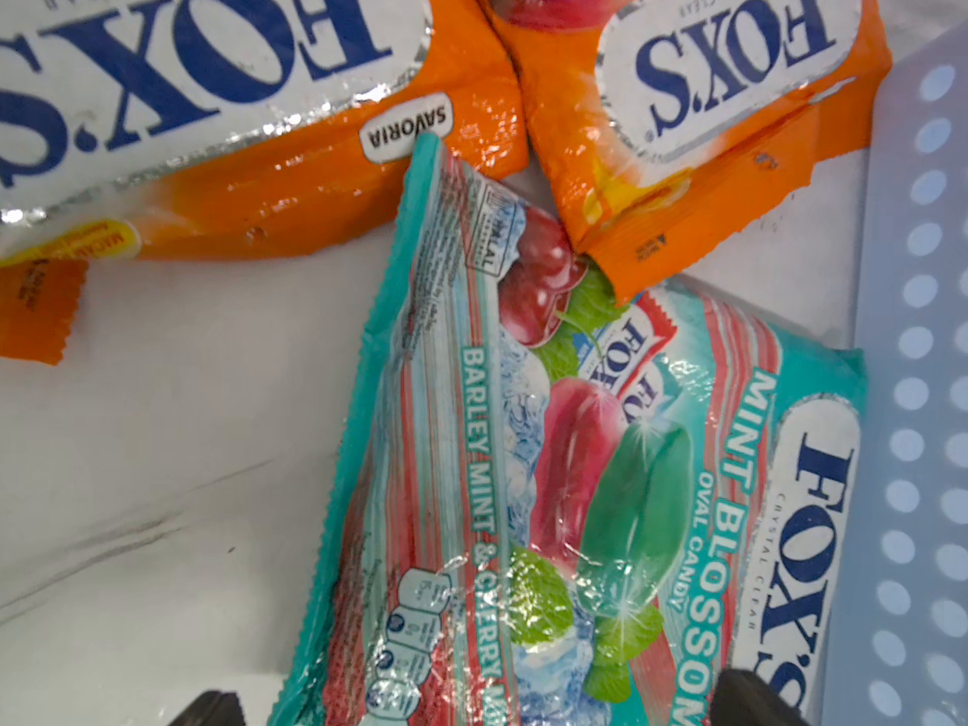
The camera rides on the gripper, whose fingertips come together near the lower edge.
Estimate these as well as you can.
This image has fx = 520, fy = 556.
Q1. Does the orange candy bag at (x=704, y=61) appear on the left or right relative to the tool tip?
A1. Right.

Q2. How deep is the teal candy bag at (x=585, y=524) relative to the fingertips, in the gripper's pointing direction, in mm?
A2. 51 millimetres.

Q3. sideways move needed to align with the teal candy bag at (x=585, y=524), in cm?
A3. Right 3.8 centimetres.

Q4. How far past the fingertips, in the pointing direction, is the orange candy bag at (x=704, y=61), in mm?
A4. 92 millimetres.

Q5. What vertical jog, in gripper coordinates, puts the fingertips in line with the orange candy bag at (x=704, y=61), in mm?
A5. Up 102 millimetres.

